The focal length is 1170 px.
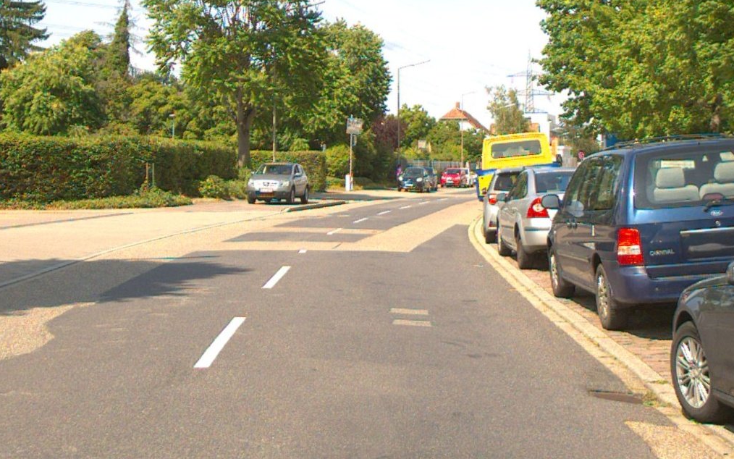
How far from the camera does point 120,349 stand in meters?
9.42

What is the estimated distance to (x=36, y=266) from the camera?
56.9 feet

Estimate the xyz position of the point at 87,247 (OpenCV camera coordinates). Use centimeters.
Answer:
(-500, 32, 2077)

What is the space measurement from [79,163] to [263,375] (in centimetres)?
3305

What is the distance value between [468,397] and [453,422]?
87 cm

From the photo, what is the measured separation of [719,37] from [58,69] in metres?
59.4

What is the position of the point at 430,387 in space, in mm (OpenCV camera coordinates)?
(430, 1030, 8098)

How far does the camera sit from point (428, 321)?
11485 millimetres

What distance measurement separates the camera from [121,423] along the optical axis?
21.9 feet

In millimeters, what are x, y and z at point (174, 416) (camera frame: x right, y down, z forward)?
(-1143, 1054, 6945)

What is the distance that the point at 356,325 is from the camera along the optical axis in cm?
1085

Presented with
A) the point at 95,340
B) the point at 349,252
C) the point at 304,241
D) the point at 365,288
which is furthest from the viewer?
the point at 304,241

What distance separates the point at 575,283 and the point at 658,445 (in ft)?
25.8

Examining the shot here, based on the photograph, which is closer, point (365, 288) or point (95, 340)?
point (95, 340)

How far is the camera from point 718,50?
21.7 meters

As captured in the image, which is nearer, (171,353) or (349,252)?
(171,353)

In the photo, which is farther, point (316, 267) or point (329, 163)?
point (329, 163)

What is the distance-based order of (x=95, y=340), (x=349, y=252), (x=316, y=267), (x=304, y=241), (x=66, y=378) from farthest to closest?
1. (x=304, y=241)
2. (x=349, y=252)
3. (x=316, y=267)
4. (x=95, y=340)
5. (x=66, y=378)

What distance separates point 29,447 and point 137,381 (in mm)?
1788

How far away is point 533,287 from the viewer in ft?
49.5

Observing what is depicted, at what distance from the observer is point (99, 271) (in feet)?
53.6

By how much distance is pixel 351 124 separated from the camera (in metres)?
72.5

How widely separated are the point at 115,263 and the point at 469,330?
814cm
